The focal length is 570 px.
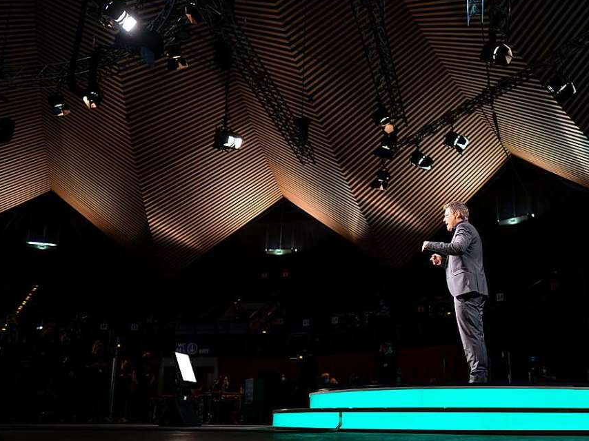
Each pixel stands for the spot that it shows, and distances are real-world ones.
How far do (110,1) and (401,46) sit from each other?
480cm

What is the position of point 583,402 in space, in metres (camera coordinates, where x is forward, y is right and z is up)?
(3.72, 1.89, -1.19)

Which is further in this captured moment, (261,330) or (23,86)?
(261,330)

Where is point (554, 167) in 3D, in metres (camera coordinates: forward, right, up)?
(11.13, 5.07, 1.04)

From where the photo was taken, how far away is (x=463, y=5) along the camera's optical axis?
8.24 metres

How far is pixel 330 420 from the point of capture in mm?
4473

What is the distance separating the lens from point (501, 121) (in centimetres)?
1069

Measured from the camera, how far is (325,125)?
10761 mm

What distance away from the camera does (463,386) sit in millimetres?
3872

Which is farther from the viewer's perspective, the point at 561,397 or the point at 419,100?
the point at 419,100

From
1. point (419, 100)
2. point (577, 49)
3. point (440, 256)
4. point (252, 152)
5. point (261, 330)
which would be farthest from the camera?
point (261, 330)

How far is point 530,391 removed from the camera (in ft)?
12.3

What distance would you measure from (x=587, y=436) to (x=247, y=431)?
2.45m

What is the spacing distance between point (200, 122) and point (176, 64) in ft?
10.6

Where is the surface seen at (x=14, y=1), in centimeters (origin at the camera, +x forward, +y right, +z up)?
(905, -438, 343)

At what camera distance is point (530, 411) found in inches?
141

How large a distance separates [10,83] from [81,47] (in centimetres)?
138

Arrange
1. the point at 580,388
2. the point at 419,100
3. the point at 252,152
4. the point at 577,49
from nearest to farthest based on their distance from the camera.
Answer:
the point at 580,388 < the point at 577,49 < the point at 419,100 < the point at 252,152

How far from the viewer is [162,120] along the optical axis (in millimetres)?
11288

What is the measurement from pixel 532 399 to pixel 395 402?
3.15ft

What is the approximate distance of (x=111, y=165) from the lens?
1225 centimetres

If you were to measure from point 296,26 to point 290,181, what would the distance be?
475 cm

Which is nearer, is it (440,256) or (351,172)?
(440,256)
